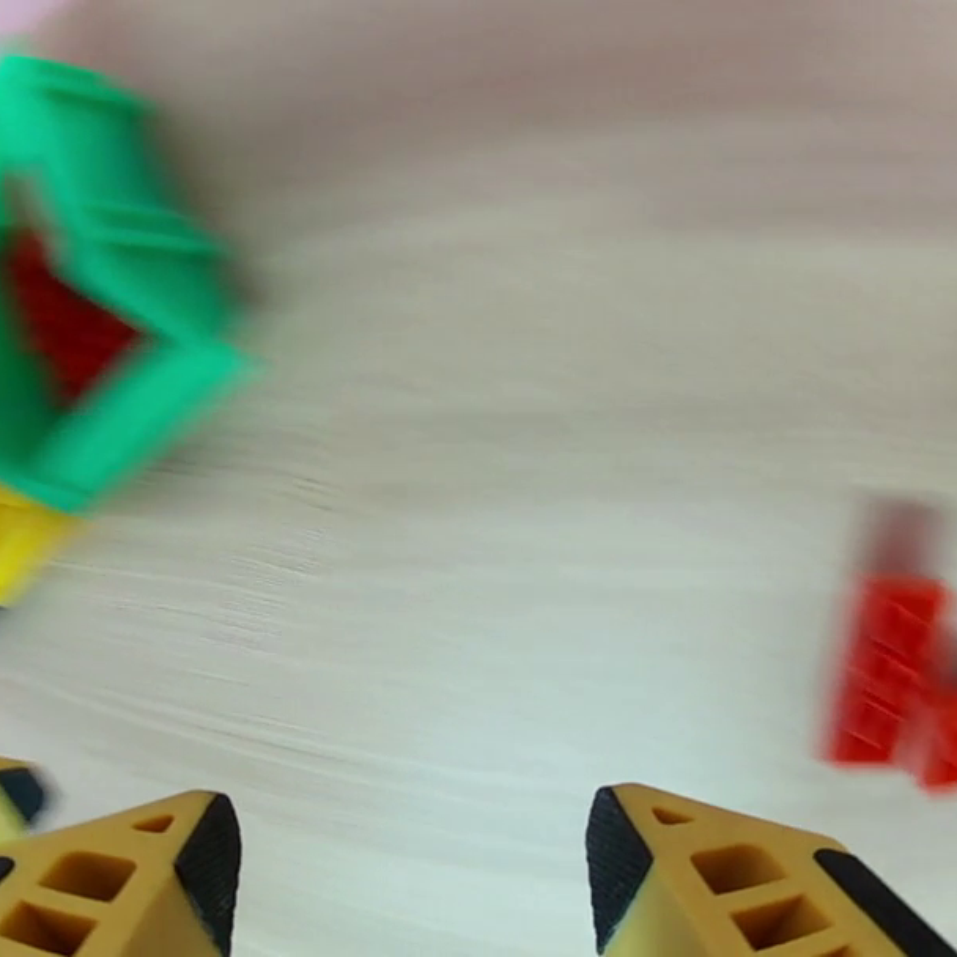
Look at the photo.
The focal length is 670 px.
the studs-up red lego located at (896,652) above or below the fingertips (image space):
above
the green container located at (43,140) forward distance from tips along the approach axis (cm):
15.2
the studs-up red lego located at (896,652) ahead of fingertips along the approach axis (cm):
5.3
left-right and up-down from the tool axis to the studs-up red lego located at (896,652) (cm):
right by 14.3; down by 2.5
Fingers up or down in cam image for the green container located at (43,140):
up
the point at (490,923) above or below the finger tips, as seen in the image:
below
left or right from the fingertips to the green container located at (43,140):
left
